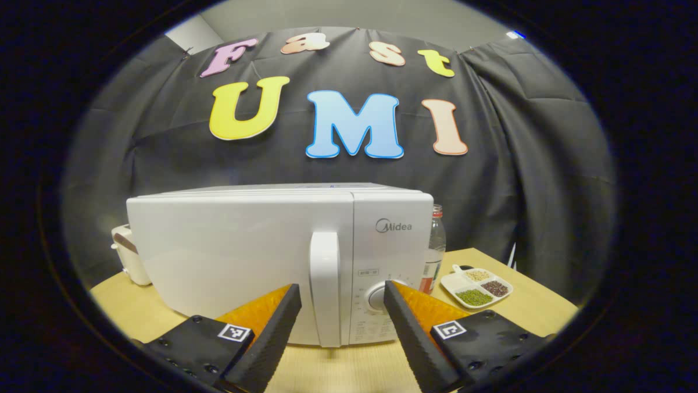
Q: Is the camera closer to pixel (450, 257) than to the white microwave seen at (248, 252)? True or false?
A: False.
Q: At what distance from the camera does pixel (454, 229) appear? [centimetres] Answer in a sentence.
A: In this image, the depth of pixel (454, 229) is roughly 63.7 centimetres.
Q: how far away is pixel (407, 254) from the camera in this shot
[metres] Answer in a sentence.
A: Pixel (407, 254) is at a depth of 0.168 metres.
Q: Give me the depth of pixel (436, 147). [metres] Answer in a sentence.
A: Pixel (436, 147) sits 0.654 metres from the camera.
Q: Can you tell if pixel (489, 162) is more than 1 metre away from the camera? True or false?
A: False.
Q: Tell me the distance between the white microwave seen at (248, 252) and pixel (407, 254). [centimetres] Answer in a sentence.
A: The estimated distance from pixel (407, 254) to the white microwave seen at (248, 252) is 15.5 centimetres.
